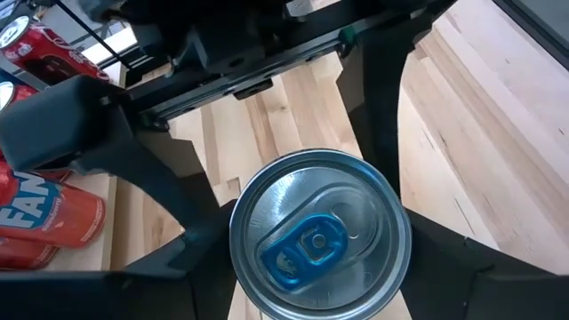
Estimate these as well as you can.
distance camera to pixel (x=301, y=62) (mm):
132
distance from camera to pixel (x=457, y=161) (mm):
279
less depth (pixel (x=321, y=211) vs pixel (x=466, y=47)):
pixel (x=321, y=211)
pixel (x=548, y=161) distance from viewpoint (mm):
253
